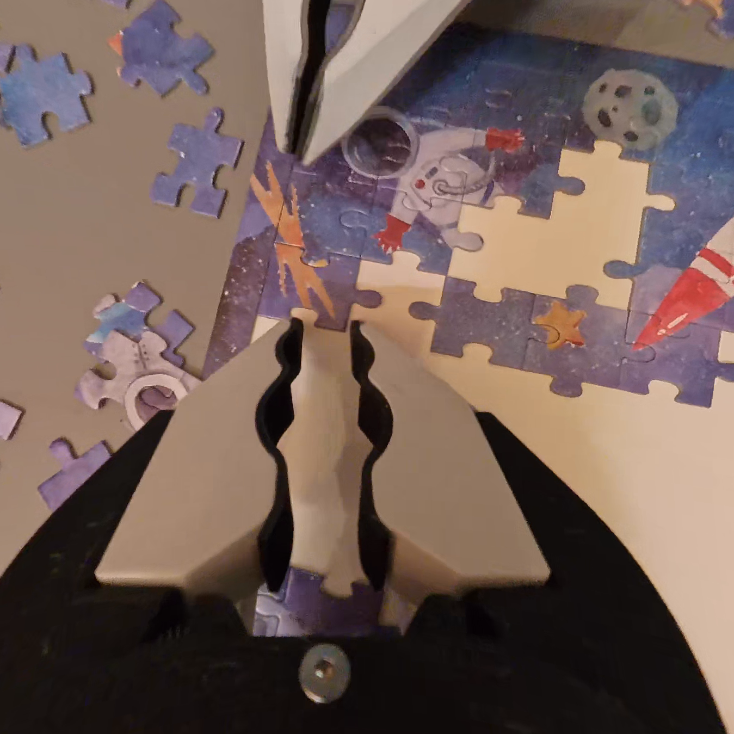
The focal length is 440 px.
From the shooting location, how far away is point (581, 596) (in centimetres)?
6.4

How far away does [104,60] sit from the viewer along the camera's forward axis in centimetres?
16.3

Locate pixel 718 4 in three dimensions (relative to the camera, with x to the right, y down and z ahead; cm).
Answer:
(12.8, -13.4, 17.6)

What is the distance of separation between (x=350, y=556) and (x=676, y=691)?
10.2 centimetres

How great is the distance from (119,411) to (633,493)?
17.5 cm

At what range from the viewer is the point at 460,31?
0.170 m

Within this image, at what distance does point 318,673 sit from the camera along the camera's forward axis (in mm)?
50

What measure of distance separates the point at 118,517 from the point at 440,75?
0.587 feet

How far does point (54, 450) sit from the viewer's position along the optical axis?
0.469ft

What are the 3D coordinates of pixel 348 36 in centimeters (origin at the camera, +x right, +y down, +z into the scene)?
(-0.6, -8.2, 11.0)

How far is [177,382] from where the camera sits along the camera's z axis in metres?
0.148

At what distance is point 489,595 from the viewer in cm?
6.4

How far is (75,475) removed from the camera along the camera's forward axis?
14.2 cm

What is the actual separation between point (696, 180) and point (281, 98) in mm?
146

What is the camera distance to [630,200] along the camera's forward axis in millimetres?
165

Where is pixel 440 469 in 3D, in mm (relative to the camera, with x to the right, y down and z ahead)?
(13, 19, 83)
